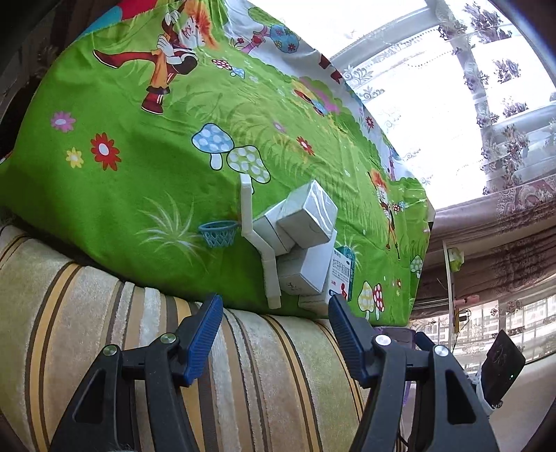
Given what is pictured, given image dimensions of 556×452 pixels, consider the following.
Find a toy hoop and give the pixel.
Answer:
(219, 233)

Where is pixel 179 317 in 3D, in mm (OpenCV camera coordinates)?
(-62, 50, 125)

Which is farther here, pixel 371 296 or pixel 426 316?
pixel 426 316

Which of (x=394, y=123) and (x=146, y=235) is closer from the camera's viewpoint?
(x=146, y=235)

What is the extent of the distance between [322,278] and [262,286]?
0.197 feet

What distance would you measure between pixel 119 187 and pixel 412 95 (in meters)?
0.849

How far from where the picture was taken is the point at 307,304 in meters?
0.221

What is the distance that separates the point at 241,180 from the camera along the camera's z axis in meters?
0.144

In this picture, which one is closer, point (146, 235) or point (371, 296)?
point (146, 235)

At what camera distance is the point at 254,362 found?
0.425ft

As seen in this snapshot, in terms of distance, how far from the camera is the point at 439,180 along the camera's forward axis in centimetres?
80.9

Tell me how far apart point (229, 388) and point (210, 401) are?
0.015m

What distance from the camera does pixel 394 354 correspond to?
2.48 inches

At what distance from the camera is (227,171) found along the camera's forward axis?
0.688 ft

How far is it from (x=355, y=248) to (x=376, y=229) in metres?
0.132

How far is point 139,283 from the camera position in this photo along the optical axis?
0.139 metres

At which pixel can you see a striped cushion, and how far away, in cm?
(114, 313), 9.3 cm

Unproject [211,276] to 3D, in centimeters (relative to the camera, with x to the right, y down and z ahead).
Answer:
(-5.4, 3.1, 17.7)

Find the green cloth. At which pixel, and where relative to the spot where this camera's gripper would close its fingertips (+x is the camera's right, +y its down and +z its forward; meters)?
[122,173], offset (-0.125, -0.090, 0.008)

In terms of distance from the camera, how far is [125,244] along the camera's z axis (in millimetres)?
133
